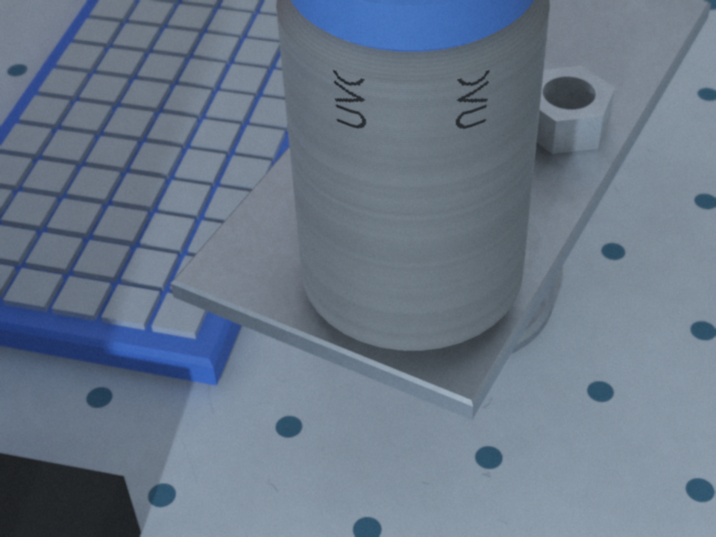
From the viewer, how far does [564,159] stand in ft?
1.250

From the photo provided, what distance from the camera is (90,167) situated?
489 millimetres

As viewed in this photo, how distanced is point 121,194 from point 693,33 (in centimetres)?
22.2

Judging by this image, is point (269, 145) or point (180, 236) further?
point (269, 145)

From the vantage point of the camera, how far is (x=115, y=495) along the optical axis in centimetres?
36.0

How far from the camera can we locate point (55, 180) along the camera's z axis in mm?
480

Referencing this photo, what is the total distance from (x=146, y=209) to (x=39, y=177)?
48mm

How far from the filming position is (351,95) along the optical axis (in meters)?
0.264

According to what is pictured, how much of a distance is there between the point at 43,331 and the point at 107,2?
197 millimetres

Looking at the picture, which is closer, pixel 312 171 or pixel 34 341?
pixel 312 171

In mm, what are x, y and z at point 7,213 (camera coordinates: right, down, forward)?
(-135, -21, 468)

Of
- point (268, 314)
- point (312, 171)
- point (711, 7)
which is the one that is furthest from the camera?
point (711, 7)

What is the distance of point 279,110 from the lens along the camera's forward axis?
19.89 inches

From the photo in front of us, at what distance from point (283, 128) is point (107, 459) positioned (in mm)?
161

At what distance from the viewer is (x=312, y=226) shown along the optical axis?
308 mm

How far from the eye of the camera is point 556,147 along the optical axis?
38.1 centimetres

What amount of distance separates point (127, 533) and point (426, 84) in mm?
189

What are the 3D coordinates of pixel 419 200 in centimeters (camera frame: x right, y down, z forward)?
(1.4, -1.6, 28.2)

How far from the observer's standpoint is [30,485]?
362 mm

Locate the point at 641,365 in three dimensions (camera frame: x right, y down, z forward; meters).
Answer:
(0.100, 0.034, 0.429)

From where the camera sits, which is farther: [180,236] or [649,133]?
[649,133]

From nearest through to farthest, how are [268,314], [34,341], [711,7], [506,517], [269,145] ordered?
[268,314] < [506,517] < [34,341] < [269,145] < [711,7]

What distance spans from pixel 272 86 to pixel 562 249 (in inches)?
7.93
